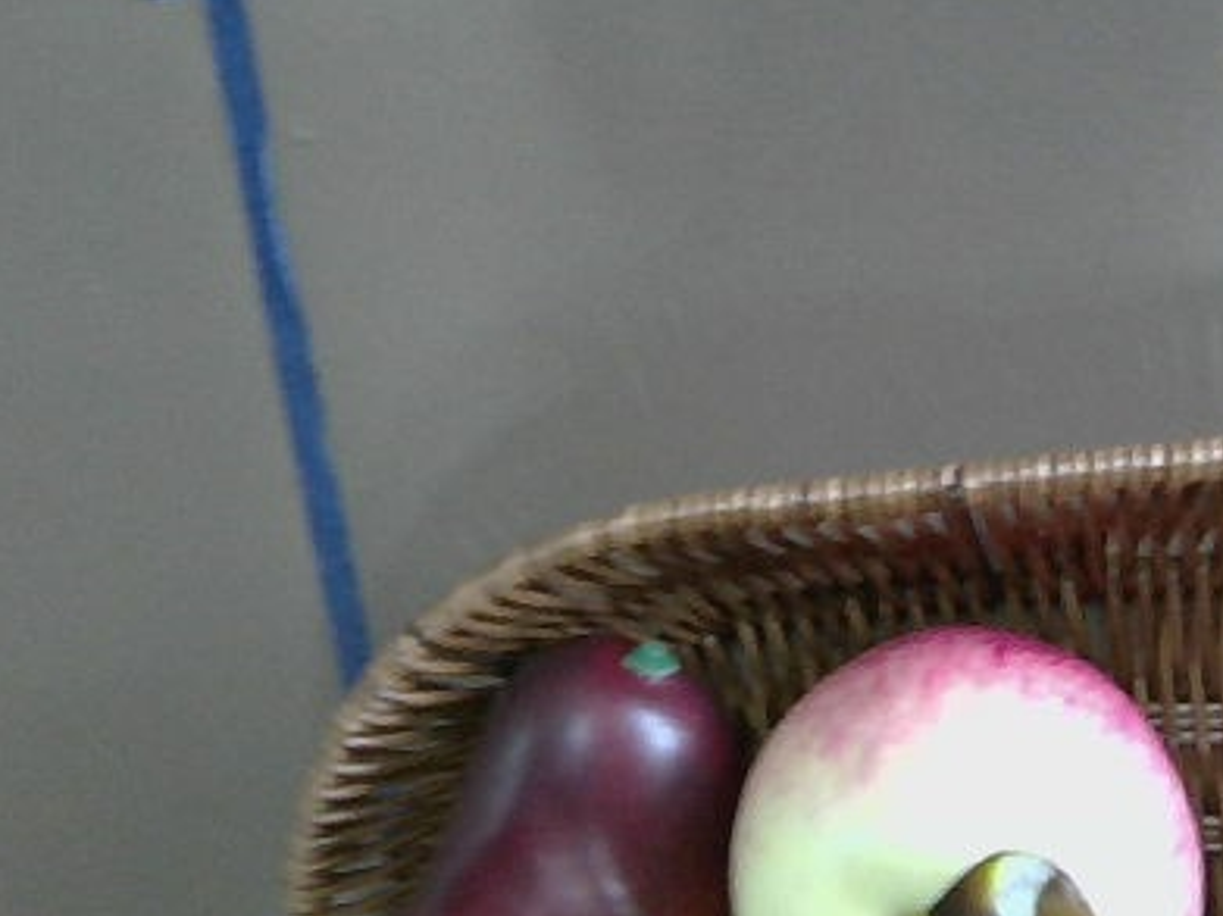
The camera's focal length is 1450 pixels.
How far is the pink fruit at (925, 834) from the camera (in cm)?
24.6
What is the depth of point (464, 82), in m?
0.295
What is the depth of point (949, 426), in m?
0.292
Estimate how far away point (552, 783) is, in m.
0.259
